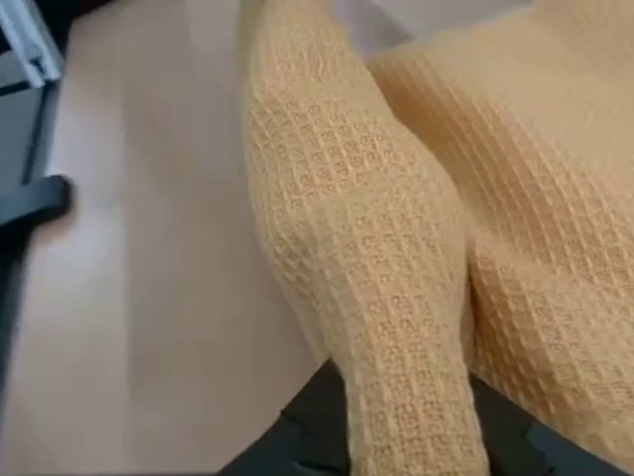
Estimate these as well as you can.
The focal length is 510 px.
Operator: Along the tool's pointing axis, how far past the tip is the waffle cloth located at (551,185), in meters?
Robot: Estimated 0.036 meters.
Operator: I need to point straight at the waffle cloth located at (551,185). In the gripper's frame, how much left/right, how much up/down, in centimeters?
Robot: Move the gripper 4.2 centimeters right and 3.3 centimeters up.
